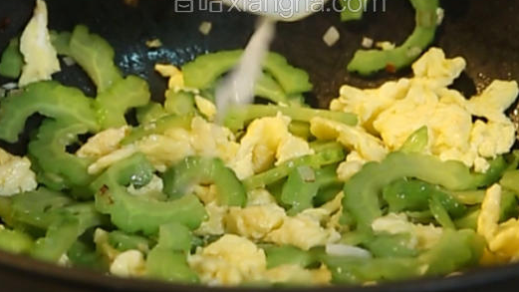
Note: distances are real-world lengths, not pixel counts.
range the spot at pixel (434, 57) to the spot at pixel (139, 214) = 5.7 inches
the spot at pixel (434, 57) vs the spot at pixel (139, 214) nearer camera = the spot at pixel (139, 214)
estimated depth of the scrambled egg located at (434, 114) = 22.7 inches
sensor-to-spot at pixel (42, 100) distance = 22.8 inches
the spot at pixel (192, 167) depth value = 21.8 inches
